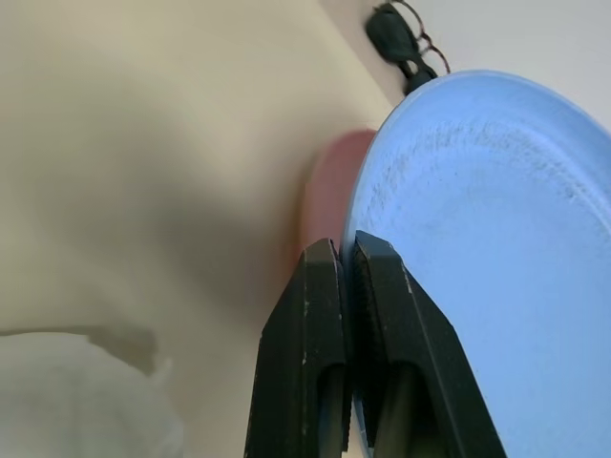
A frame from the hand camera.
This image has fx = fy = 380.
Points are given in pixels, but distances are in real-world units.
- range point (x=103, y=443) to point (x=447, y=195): 0.15m
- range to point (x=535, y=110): 0.16m
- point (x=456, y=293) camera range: 0.13m
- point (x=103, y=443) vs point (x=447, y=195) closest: Point (x=103, y=443)
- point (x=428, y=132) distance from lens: 0.14m
